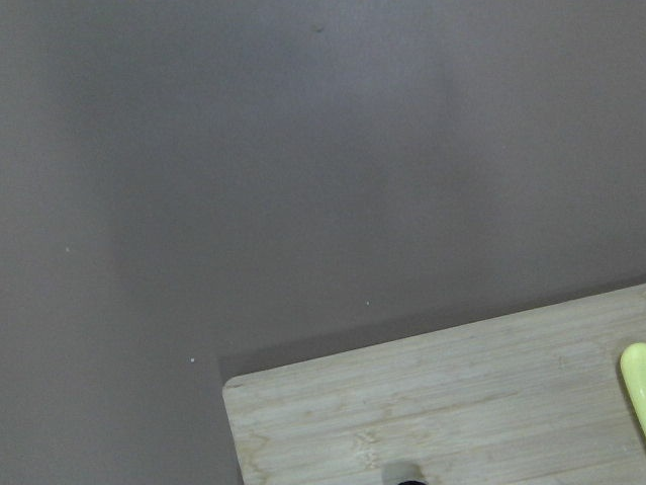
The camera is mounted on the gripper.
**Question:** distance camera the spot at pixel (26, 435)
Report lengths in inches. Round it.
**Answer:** 12 in

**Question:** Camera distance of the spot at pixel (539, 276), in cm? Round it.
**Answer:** 27 cm

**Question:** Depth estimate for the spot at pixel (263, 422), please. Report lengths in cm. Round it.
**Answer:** 27 cm

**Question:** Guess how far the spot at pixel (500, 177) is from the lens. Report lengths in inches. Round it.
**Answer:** 11 in

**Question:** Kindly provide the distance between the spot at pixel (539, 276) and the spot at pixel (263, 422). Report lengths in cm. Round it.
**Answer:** 18 cm

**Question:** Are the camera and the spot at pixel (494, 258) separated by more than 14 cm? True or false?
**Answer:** true

